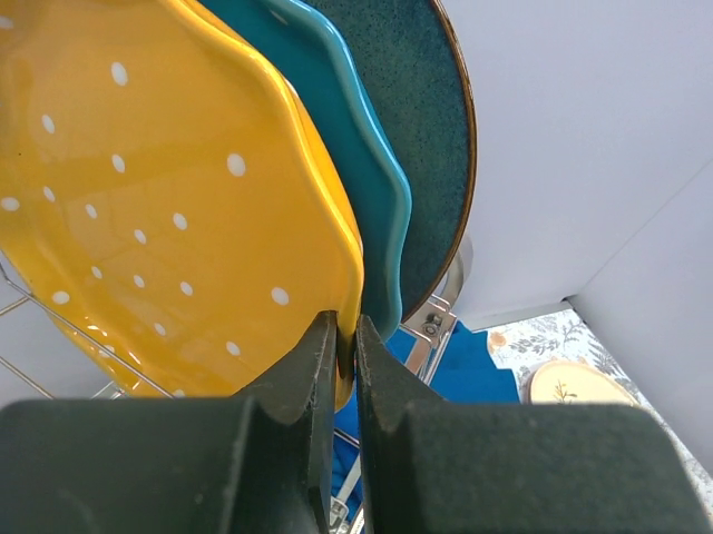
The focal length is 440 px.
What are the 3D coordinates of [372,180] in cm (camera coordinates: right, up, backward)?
(0.8, 2.8, -13.6)

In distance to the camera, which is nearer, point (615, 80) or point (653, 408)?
point (615, 80)

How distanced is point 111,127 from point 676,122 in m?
0.668

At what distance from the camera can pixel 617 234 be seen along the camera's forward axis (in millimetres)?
742

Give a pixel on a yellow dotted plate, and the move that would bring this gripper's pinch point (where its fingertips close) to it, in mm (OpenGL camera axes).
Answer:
[145, 189], offset (-75, 49, -14)

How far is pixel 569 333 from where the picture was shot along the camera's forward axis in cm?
79.3

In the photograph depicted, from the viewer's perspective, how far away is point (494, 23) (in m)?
0.363

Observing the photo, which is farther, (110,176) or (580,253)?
(580,253)

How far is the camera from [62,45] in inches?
5.72

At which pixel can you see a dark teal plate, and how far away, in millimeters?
(429,122), 152 millimeters

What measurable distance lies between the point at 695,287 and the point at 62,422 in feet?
2.874

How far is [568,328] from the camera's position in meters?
0.802

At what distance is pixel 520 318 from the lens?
78.6 cm

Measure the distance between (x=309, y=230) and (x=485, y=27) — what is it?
324 millimetres

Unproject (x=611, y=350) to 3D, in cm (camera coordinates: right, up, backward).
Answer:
(49.0, -14.9, -80.5)

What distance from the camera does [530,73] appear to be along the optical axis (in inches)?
16.43

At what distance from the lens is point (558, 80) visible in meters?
0.435

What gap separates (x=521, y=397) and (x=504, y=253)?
0.221 metres

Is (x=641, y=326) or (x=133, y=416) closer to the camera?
(x=133, y=416)
